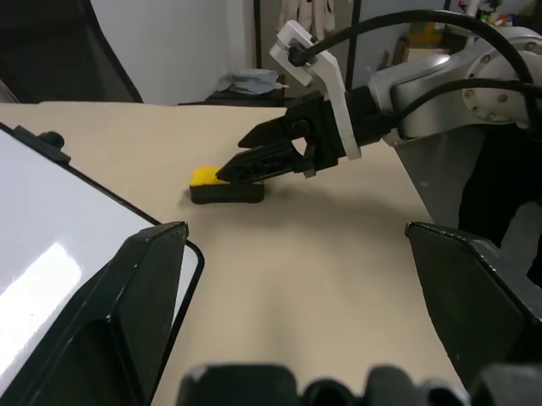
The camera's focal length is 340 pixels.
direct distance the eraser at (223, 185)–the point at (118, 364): 0.258 metres
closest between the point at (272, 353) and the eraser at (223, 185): the point at (272, 353)
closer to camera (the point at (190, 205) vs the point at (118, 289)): the point at (118, 289)
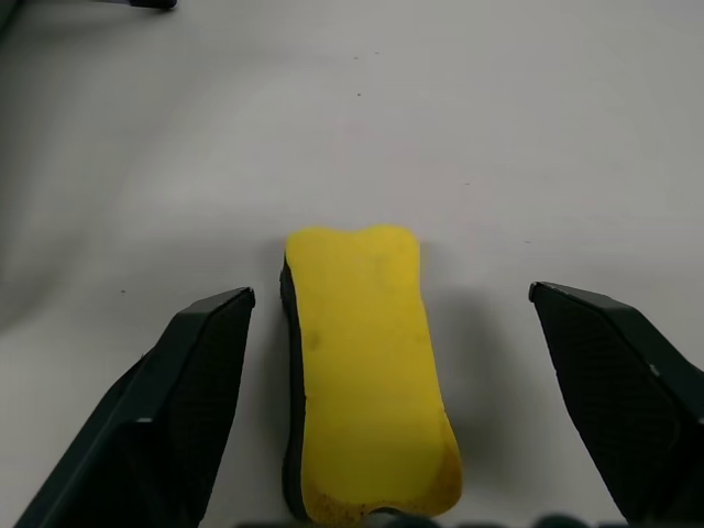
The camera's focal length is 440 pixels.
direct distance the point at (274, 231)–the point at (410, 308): 0.048 metres
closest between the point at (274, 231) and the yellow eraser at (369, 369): the yellow eraser at (369, 369)
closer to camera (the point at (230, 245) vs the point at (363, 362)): the point at (363, 362)
